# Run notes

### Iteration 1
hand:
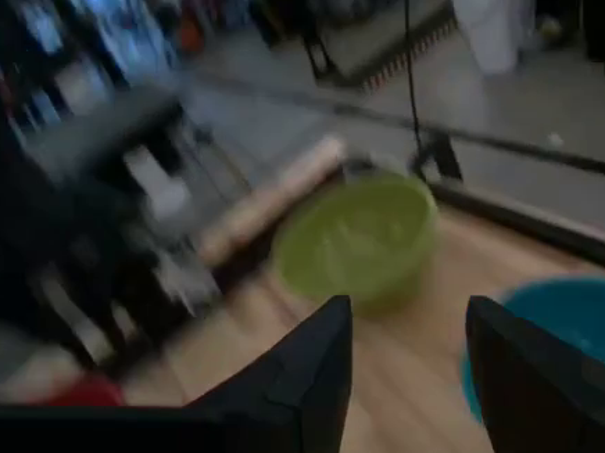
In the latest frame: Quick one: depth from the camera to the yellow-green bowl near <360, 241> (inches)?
22.0

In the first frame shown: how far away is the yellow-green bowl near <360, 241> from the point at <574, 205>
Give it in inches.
55.0


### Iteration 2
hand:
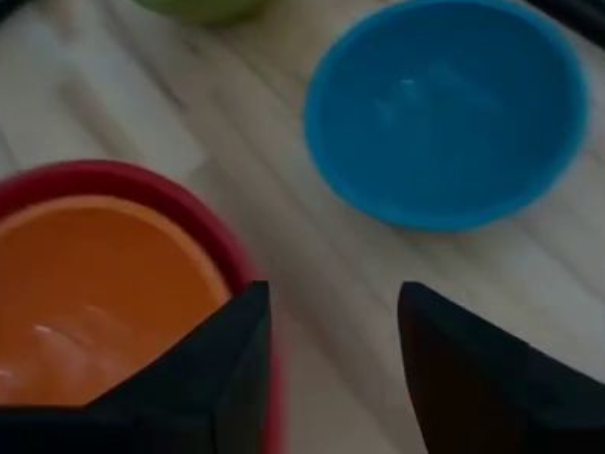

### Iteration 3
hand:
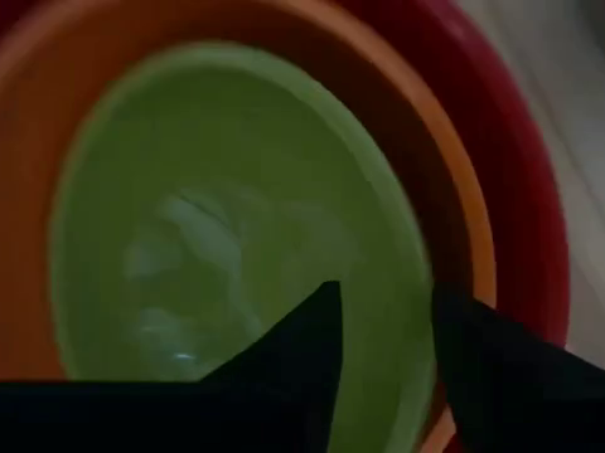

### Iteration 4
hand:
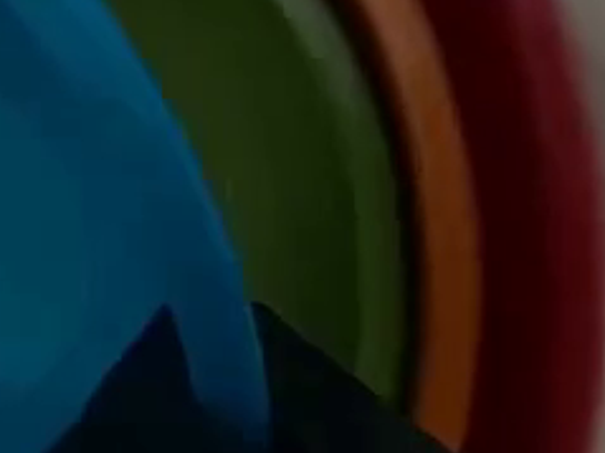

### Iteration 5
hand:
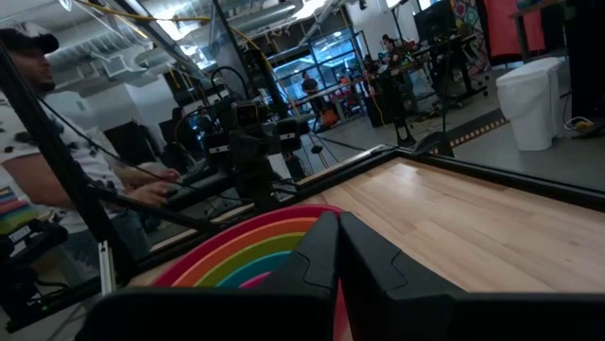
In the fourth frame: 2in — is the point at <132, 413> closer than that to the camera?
No

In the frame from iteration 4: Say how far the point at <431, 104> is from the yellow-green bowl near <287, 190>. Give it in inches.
1.5

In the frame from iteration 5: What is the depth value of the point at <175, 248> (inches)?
29.8

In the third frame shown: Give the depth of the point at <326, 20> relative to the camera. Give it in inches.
5.2

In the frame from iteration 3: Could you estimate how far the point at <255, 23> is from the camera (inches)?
5.8

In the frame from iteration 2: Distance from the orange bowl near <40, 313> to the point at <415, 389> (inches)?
11.2

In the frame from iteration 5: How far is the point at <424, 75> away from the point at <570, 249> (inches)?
179.0

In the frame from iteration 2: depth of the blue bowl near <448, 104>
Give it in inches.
13.6

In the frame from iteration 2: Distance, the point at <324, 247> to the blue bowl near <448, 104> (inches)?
5.1

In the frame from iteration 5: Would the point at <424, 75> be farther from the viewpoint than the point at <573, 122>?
Yes

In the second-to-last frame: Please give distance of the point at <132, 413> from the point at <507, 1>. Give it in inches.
3.3

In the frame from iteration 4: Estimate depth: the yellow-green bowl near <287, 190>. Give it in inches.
6.4

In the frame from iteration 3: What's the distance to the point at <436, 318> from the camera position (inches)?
3.7

